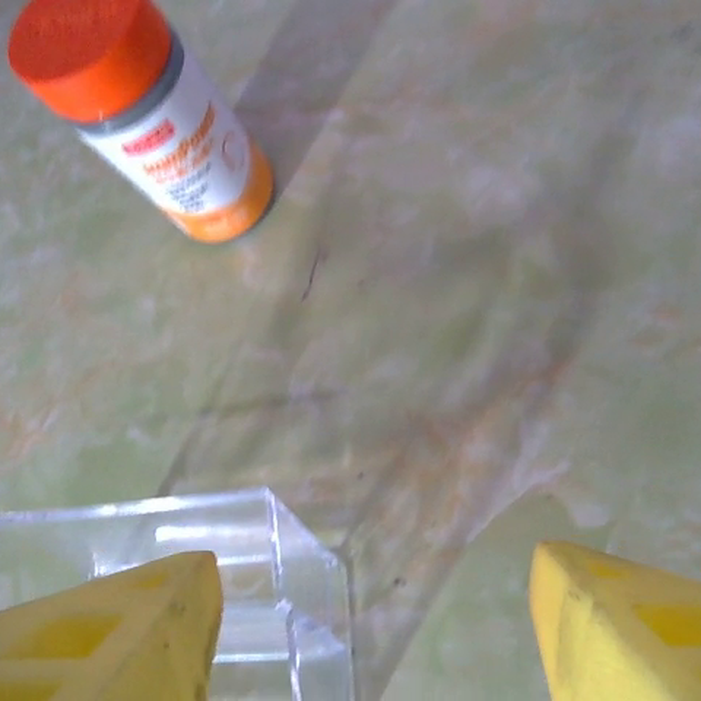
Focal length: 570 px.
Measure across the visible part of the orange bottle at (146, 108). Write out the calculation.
True span ≈ 4.9 cm
Endpoints: (101, 155), (194, 61)
Span in the image = √((194 - 101)² + (155 - 61)²) = 132 px
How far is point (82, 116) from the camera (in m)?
0.19
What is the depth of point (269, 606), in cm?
21.7
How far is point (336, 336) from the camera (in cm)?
24.4
